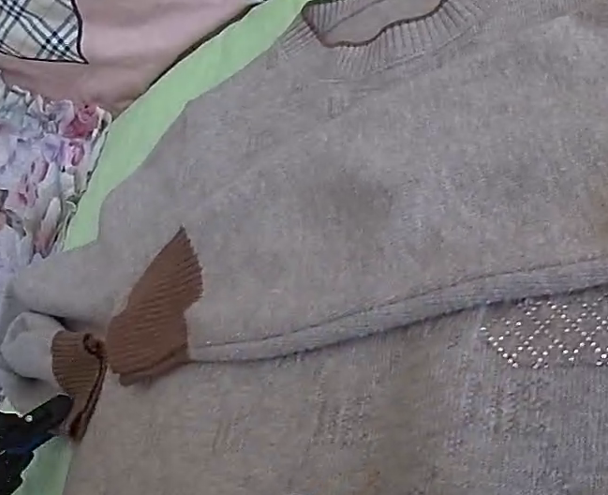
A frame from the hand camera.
Straight-line distance, the surface at (280, 209) to the surface at (317, 211): 1 in.
Judging by eye, the surface at (324, 248) is 10 in from the camera.
Between the surface at (122, 444) and the surface at (324, 248), the distance is 6 in.
Judging by eye, the surface at (280, 209) is 11 in from the camera.
The camera's distance to the surface at (122, 444) comes out to 11 in.
